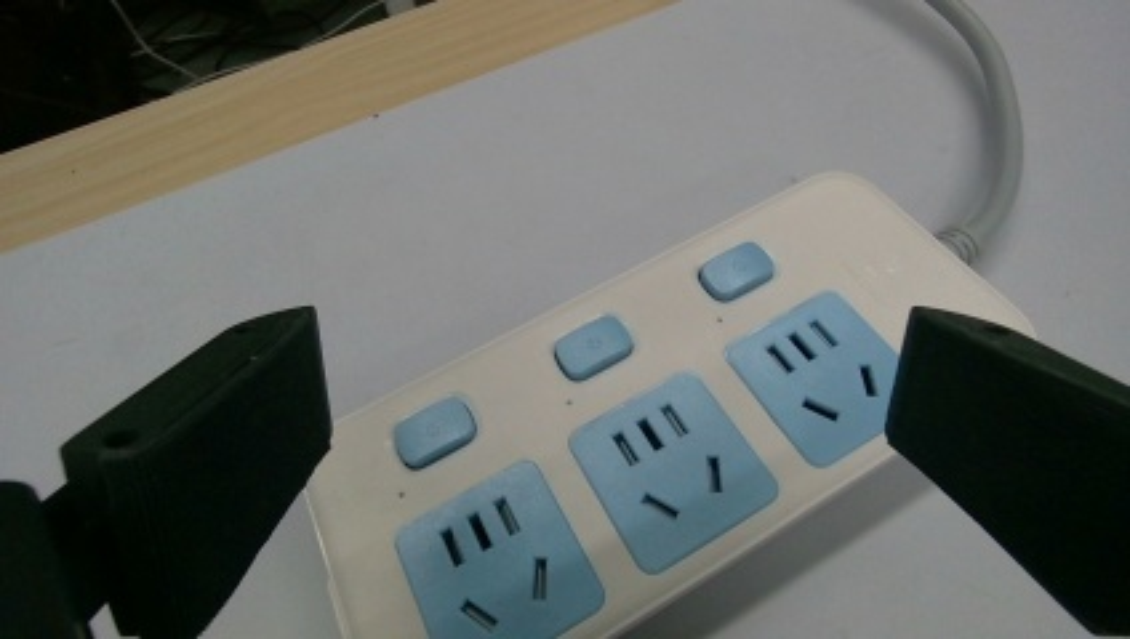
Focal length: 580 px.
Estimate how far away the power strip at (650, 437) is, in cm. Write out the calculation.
Physical size ≈ 16.4 cm
Opposite edges: (334, 601), (971, 271)
Apparent size = √((971 - 334)² + (601 - 271)²) = 717 px
Distance = focal length × physical size / apparent size = 580 × 16.4 / 717 = 13.3 cm
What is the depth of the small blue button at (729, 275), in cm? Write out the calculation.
Physical size ≈ 1.9 cm
Opposite edges: (704, 288), (769, 256)
Apparent size = √((769 - 704)² + (288 - 256)²) = 72 px
Distance = focal length × physical size / apparent size = 580 × 1.9 / 72 = 15.3 cm
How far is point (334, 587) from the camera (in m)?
0.120
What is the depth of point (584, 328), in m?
0.142
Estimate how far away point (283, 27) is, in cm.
129.4
